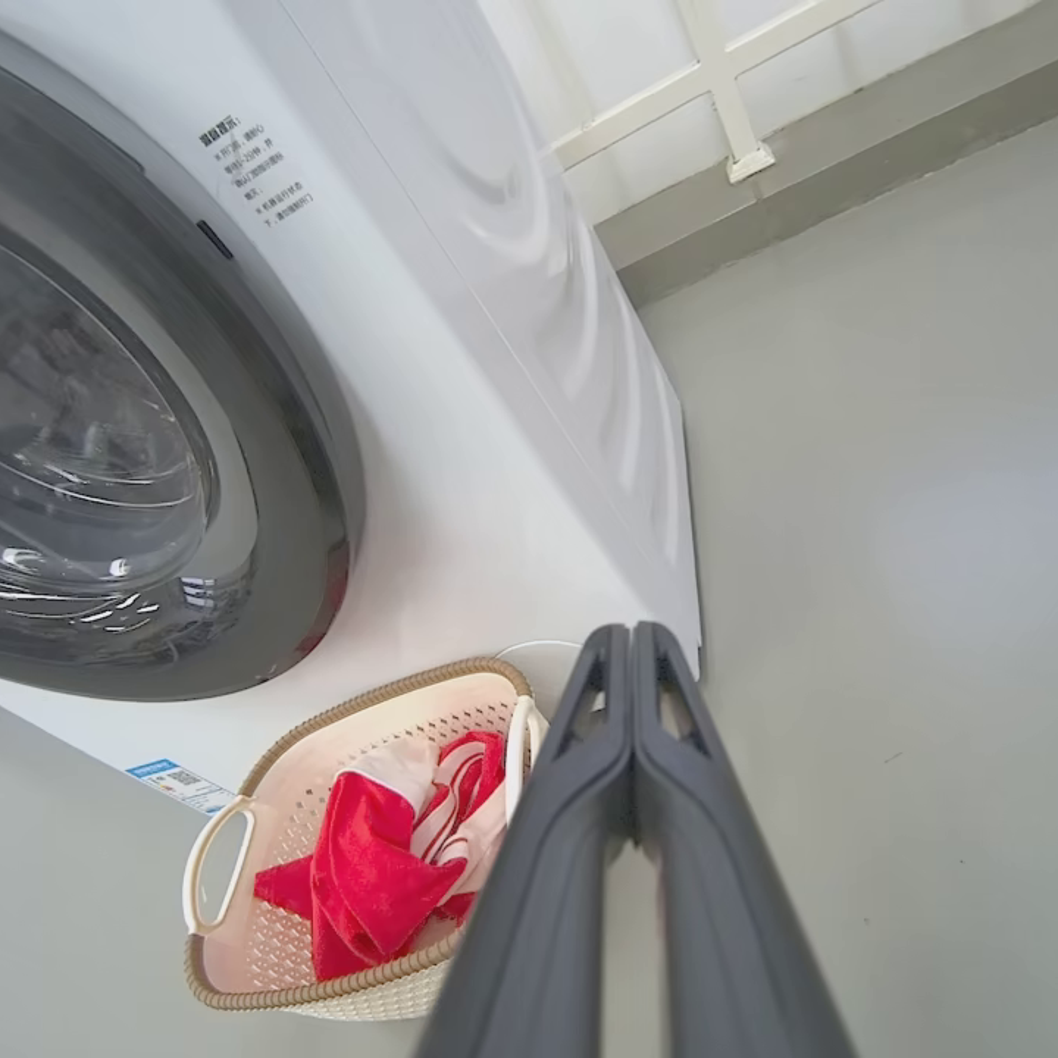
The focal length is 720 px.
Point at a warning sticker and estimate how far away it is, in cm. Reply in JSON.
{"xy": [159, 773], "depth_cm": 77.4}
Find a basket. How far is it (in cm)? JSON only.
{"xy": [250, 949], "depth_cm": 57.6}
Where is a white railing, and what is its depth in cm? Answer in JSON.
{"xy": [728, 56], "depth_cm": 110.6}
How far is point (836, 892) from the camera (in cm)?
49.2
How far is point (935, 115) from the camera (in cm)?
103.7
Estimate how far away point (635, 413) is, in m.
0.72
